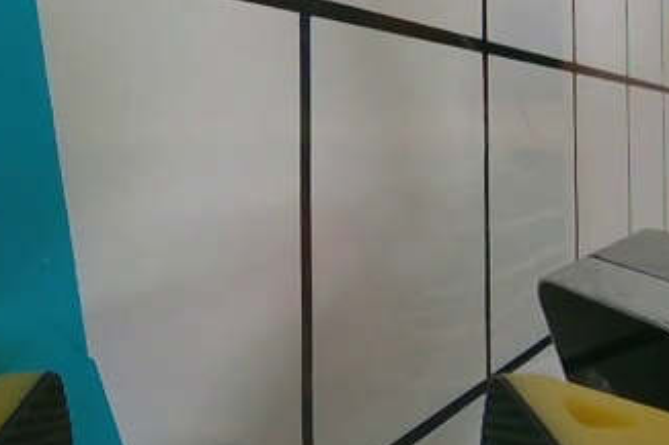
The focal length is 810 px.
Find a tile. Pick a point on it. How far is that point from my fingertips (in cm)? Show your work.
Where the fingertips would meet: at (275, 410), depth ~ 9.4 cm
Tile: at (397, 101), depth ~ 19.5 cm
Ahead = object depth - fingertip depth = 19.5 - 9.4 = 10.1 cm
Right of the fingertips ~ 3.1 cm
Down from the fingertips ~ -3.8 cm
Distance = sqrt(ahead**2 + right**2 + down**2) = sqrt(10.1**2 + 3.1**2 + (-3.8)**2) = 11.2 cm
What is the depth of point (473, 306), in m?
0.232
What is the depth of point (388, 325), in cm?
18.9
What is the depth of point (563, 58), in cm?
31.2
